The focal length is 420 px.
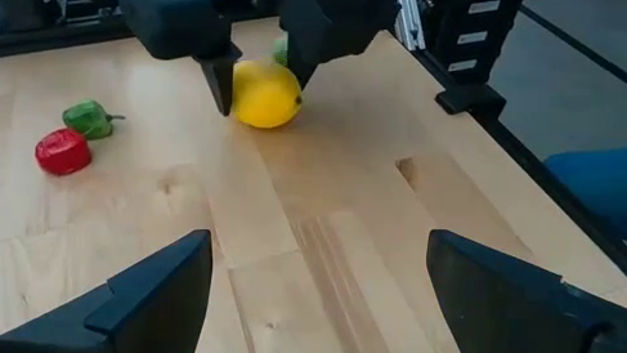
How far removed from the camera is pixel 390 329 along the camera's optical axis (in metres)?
0.232

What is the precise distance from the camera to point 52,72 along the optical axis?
15.01 inches

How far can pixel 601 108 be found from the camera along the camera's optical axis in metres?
1.628

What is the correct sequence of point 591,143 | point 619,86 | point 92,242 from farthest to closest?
point 619,86 > point 591,143 > point 92,242

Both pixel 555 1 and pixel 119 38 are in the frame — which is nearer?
pixel 119 38

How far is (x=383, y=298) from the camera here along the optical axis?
245 mm

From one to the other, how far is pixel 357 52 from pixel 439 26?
14.78 inches

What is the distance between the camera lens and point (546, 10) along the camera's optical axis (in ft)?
7.096

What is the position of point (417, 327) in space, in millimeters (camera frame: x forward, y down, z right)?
(234, 84, 57)

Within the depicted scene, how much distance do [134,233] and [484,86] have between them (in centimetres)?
32.6

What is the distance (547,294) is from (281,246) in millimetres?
204

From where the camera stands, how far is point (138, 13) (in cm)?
22.4

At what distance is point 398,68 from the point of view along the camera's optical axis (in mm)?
416

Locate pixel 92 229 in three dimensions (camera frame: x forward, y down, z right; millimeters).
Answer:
(263, 35, -146)

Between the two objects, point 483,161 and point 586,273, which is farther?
point 483,161

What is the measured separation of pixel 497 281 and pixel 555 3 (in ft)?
8.601

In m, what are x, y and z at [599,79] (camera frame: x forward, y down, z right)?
(1.770, -0.393, 1.155)

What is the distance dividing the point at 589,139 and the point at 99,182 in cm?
163.6

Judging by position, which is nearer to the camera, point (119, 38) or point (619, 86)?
point (119, 38)

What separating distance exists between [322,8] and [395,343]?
7.15 inches

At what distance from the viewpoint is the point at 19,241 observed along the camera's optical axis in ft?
0.830

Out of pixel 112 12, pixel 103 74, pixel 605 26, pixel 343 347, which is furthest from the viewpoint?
pixel 605 26

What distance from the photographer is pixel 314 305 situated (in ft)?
0.782
